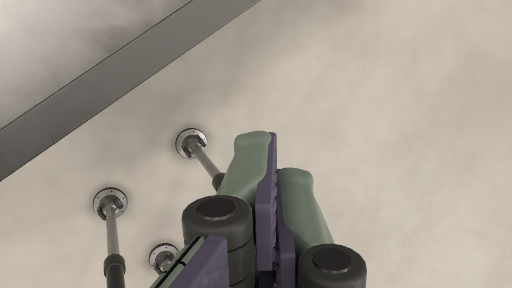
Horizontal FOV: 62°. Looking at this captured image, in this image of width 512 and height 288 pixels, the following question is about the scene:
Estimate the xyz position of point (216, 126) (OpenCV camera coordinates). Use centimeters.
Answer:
(-12.3, -5.5, 133.1)

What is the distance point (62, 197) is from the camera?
1228mm

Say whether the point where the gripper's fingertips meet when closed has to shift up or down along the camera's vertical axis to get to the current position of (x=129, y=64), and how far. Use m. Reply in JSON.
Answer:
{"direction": "up", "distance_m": 0.092}

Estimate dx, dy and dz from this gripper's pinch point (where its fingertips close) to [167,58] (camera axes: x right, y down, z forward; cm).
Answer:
(-8.6, -9.9, 25.4)

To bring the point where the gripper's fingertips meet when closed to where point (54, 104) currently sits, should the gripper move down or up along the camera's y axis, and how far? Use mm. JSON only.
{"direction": "up", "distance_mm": 56}

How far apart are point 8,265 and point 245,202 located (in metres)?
1.37

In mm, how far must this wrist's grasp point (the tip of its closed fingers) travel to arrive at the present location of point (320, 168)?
1375

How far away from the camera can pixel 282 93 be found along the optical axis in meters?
1.38

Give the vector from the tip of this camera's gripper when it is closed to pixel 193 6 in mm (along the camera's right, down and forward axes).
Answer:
(-62, -146, 252)

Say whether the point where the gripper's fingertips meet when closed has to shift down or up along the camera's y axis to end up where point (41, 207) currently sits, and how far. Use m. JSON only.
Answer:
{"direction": "down", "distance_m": 0.159}

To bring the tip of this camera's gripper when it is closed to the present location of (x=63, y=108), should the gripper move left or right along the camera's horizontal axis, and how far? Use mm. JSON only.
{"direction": "left", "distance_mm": 171}

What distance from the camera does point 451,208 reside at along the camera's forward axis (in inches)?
68.01

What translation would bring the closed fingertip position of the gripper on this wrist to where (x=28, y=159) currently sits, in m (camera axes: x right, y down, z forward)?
(-0.201, -0.009, 0.235)

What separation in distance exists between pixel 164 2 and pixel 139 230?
104.2cm

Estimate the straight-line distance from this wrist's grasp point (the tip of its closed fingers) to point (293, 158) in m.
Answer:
1.32

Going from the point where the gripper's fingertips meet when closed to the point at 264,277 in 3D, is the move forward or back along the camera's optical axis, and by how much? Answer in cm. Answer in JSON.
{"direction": "back", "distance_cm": 2.1}

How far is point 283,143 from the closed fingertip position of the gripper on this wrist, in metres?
1.29

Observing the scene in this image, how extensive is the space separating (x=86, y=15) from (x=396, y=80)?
1305 mm

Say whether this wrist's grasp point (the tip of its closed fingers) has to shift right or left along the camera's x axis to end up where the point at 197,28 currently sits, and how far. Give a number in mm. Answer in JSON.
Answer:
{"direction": "left", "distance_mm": 59}

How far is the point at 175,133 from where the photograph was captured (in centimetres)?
129.4
